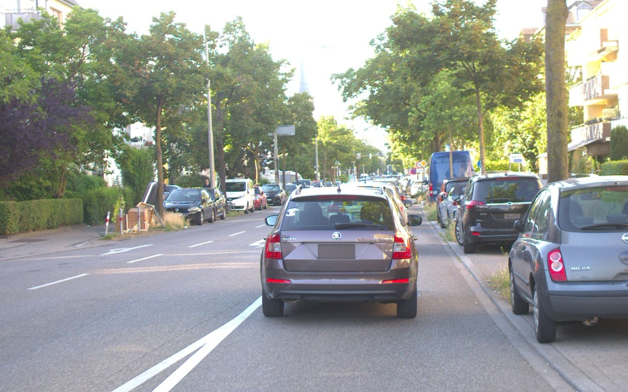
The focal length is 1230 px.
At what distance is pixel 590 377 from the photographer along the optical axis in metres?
9.65

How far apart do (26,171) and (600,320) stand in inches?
1177

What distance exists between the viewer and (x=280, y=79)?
215 ft

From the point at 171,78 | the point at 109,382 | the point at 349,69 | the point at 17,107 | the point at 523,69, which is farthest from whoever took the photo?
the point at 349,69

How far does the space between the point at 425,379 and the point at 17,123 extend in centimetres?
2986

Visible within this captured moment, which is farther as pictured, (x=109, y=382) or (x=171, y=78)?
(x=171, y=78)

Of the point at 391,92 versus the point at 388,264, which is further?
the point at 391,92

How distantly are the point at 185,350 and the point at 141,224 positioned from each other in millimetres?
32525

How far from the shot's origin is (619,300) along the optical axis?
10898 millimetres

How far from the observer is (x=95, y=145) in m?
44.3

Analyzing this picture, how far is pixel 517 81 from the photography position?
31.3 metres

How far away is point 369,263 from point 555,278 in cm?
217

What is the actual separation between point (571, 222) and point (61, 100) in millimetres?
30304

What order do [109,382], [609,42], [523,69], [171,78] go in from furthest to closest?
[609,42] → [171,78] → [523,69] → [109,382]

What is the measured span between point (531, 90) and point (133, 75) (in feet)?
56.1

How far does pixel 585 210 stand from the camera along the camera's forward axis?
12.3m

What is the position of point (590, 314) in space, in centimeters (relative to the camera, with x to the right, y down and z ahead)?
(248, 105, 1105)

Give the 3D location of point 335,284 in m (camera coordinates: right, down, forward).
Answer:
(0.22, 0.89, 12.53)

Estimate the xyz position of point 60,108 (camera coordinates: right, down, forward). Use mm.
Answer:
(-8186, -2813, 39696)

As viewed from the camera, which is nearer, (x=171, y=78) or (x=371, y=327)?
(x=371, y=327)

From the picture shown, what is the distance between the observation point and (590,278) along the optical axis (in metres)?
11.0

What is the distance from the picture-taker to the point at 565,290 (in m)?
11.0

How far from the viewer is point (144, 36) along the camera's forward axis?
4518 centimetres
